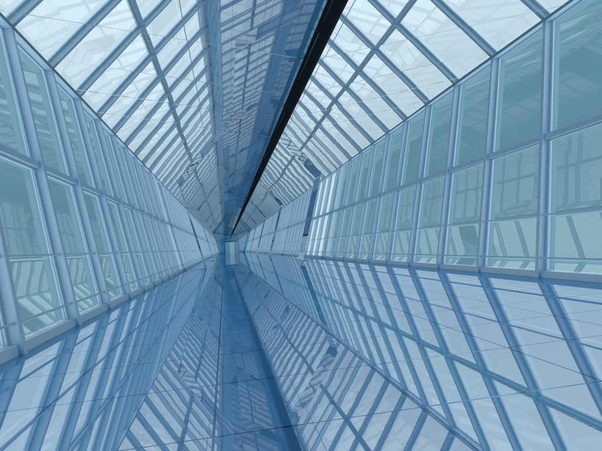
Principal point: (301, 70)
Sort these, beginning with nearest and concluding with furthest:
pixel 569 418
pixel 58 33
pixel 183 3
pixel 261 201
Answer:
pixel 569 418 < pixel 183 3 < pixel 58 33 < pixel 261 201

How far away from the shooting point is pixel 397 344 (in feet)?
12.8

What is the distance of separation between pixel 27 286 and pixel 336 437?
24.5 metres

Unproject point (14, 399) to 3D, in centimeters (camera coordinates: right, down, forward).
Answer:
(-188, 215, 326)

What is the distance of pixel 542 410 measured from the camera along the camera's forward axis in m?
2.28

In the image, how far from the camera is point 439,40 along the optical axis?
8.82 meters

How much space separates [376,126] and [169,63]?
365 inches

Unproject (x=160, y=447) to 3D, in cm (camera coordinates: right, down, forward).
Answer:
(-63, 169, 223)

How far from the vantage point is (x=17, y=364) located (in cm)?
441

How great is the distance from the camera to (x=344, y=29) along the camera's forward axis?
696 centimetres

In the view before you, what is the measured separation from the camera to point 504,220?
34556mm

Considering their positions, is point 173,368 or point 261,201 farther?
point 261,201

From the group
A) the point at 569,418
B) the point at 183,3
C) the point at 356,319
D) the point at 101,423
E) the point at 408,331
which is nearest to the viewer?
the point at 569,418

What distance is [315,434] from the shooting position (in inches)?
87.5

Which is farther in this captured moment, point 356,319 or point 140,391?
point 356,319

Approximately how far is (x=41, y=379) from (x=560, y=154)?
1719 inches

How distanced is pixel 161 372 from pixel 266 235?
60.6 metres

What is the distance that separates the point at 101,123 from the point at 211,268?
1367 centimetres

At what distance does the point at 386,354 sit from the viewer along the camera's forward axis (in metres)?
3.60

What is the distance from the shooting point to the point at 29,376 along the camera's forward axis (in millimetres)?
3881

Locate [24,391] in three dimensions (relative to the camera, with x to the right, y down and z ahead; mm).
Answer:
(-1906, 2217, 3436)

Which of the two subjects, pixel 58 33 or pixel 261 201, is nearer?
pixel 58 33

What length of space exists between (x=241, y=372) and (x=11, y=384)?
1.74 metres
